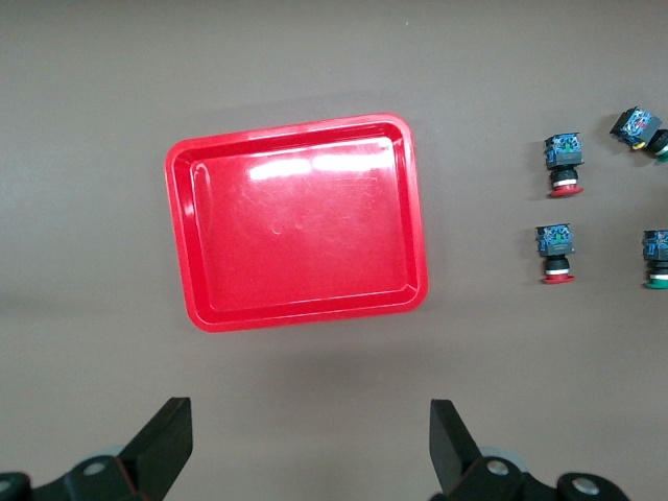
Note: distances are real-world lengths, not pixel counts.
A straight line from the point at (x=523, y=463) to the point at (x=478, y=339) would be 19.6 centimeters long.
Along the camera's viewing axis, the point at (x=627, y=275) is 55.8 centimeters out.
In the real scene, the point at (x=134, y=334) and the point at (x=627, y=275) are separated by 71.1 centimeters, point to point.
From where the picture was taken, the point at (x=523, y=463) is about 58.3 centimeters away.
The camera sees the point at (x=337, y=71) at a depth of 54.7 centimeters.
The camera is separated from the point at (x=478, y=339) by 57.3 centimeters.
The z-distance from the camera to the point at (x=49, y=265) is 58.8 centimeters.
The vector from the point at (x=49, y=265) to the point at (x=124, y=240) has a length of 12.1 centimeters.
